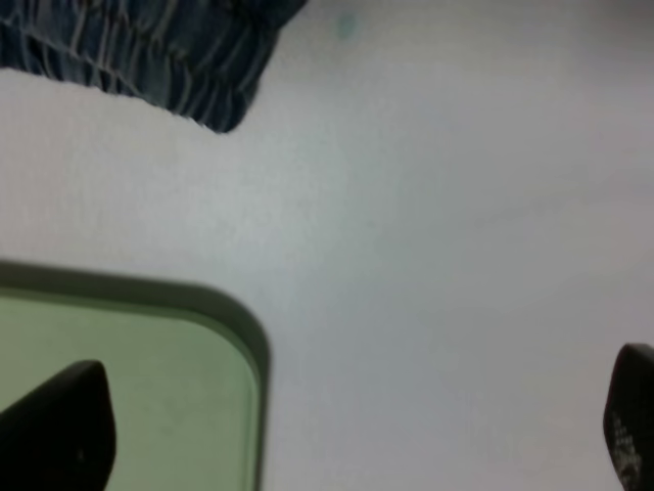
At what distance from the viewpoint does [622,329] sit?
252 mm

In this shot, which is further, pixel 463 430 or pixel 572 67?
pixel 463 430

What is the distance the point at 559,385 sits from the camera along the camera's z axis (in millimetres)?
266

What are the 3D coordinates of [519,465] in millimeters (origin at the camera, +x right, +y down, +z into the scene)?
(88, 101, 286)

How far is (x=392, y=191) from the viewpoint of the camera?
234mm

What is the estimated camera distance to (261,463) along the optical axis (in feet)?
0.962

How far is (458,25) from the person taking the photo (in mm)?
209

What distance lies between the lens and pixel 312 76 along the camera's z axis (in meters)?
0.218

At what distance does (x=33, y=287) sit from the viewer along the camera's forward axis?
258 millimetres

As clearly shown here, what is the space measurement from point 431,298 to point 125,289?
125mm

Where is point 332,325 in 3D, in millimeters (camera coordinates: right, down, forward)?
(3, 34, 260)

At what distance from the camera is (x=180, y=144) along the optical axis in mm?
230

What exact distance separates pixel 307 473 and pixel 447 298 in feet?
0.368

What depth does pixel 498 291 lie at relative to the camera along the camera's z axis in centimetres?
24.9

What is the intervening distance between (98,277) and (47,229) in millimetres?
27

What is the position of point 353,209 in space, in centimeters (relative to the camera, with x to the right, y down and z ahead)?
(1.0, -1.3, 23.8)

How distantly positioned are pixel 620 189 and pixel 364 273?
9.9cm

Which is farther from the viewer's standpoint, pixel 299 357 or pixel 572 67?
pixel 299 357

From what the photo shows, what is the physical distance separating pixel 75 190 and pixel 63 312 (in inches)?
2.19

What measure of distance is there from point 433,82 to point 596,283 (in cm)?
10.3
